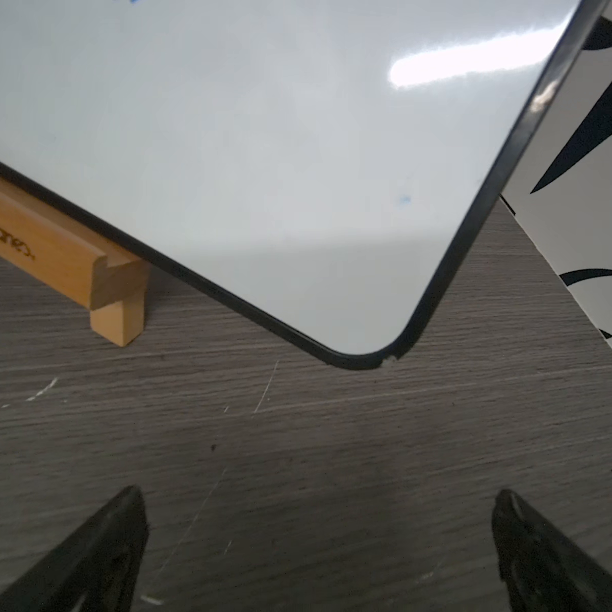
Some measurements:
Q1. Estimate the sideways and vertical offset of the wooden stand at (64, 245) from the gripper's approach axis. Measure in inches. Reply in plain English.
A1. Aligning the claw with the wooden stand at (64, 245) in the end effector's frame takes 3.8 in left and 2.0 in up.

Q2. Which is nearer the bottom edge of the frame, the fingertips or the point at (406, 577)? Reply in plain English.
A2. The point at (406, 577) is nearer the bottom of the frame than the fingertips.

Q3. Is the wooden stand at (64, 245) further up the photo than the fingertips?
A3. Yes.

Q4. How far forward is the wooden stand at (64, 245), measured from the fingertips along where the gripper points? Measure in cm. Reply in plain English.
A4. The forward distance from the fingertips along the approach axis to the wooden stand at (64, 245) is 5.5 cm.

